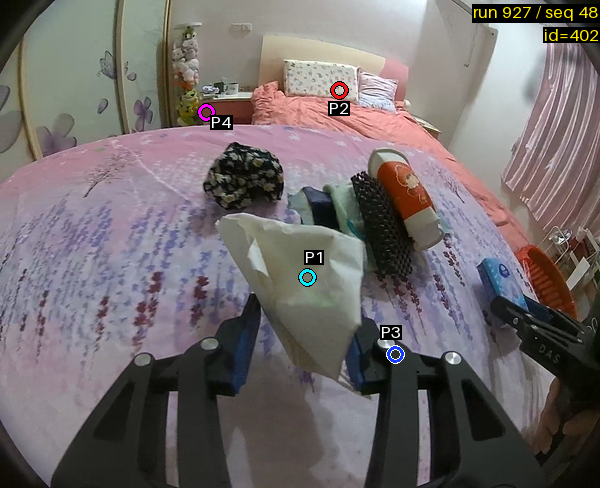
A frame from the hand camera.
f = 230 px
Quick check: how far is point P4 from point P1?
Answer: ~200.6 cm
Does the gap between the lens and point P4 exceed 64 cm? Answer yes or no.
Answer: yes
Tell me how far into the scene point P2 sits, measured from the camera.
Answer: ~164.3 cm
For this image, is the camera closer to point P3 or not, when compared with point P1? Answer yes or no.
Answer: yes
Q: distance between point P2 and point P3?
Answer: ~210.9 cm
